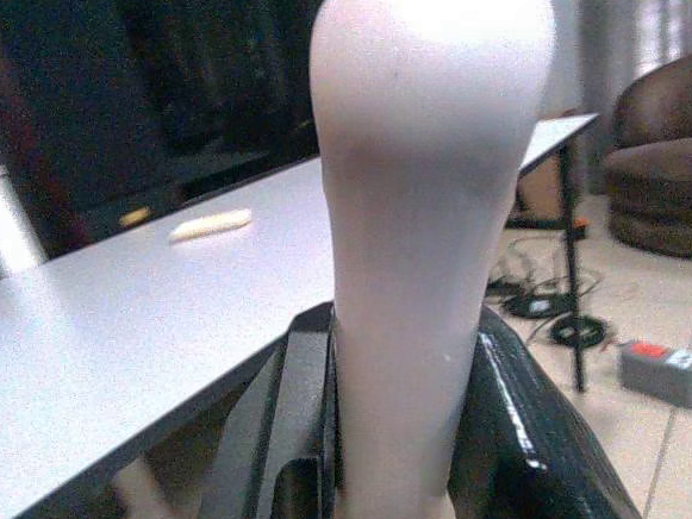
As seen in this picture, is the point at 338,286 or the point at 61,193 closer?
the point at 338,286

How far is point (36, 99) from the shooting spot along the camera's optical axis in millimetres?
866

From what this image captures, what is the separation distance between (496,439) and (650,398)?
48.08 inches

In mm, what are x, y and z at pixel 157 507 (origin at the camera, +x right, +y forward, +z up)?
(-378, 976, -500)

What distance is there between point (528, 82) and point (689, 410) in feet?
3.985

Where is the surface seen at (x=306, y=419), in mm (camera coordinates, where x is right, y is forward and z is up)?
(-5, 62, -20)

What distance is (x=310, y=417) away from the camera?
62mm

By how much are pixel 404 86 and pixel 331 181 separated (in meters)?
0.014

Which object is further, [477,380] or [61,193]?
[61,193]

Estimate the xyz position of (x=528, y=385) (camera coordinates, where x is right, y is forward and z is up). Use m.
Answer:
(0.025, 0.066, -0.017)

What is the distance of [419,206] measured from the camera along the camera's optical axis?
0.058 meters

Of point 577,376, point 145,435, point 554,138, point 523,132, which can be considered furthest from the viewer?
point 577,376

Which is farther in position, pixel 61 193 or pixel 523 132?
pixel 61 193

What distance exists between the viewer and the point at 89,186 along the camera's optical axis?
91.1 centimetres

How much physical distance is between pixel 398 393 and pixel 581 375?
3.926 feet

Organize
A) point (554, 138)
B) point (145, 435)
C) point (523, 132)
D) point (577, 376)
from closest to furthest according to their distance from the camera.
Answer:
point (523, 132)
point (145, 435)
point (554, 138)
point (577, 376)

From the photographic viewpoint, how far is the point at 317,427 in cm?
6.1

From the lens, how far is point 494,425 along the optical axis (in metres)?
0.063

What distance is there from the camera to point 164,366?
0.375 metres

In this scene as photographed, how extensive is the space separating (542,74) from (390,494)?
0.065 meters

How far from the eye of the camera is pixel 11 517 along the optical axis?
257 millimetres

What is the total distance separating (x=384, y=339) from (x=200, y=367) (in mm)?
327

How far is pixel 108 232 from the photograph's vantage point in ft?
3.047
